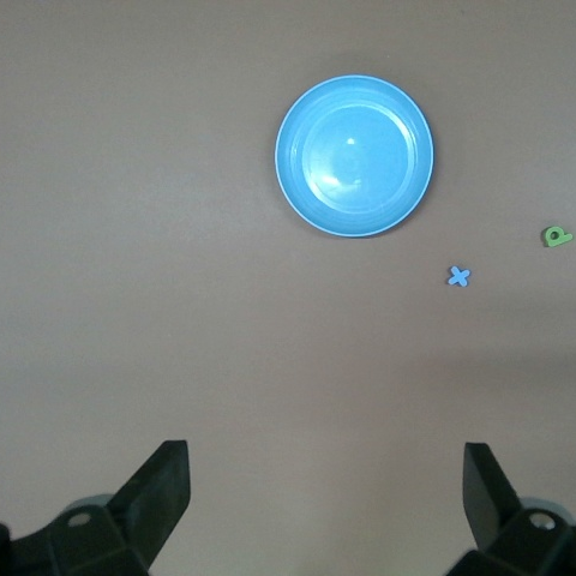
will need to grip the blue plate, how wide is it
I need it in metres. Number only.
0.200
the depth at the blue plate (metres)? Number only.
0.602
